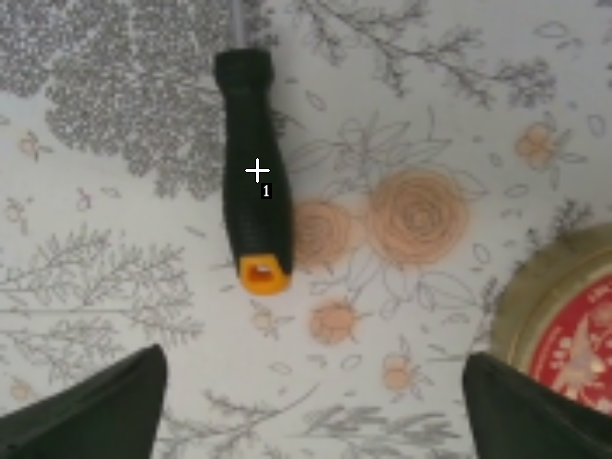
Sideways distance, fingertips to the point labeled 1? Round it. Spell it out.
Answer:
Two centimetres to the left.
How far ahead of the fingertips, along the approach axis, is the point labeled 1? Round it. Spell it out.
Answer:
Seven centimetres.
